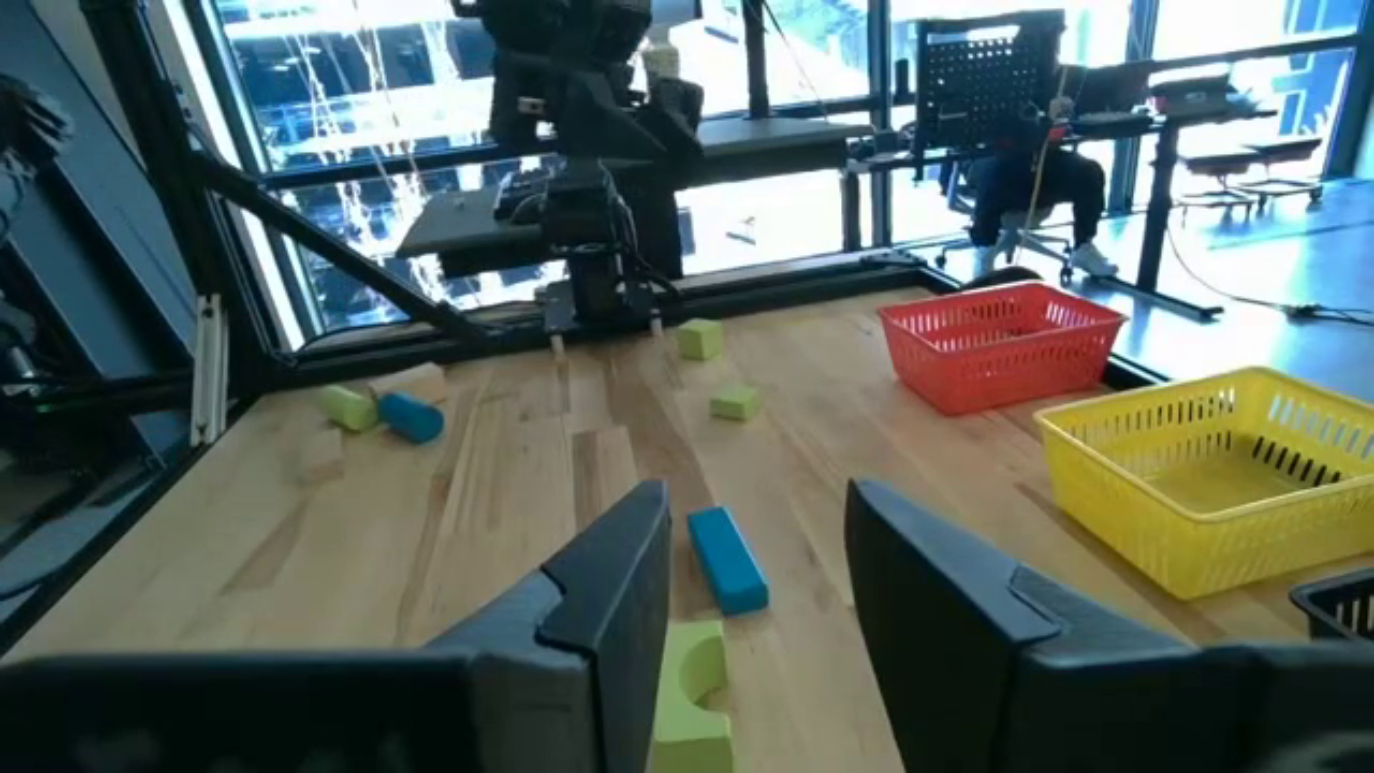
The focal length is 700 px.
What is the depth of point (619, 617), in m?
0.07
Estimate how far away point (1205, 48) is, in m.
3.26
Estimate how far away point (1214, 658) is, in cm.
4.1
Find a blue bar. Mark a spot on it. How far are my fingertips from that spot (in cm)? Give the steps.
Where the fingertips would meet: at (763, 507), depth: about 10.9 cm
Blue bar: at (726, 561), depth: about 36.1 cm
Forward = object depth - fingertip depth = 36.1 - 10.9 = 25.2 cm
Right of the fingertips: about 0.6 cm
Down from the fingertips: about 7.1 cm
Straight-line distance = sqrt(forward^2 + right^2 + down^2) = sqrt(25.2^2 + 0.6^2 + 7.1^2) = 26.2 cm
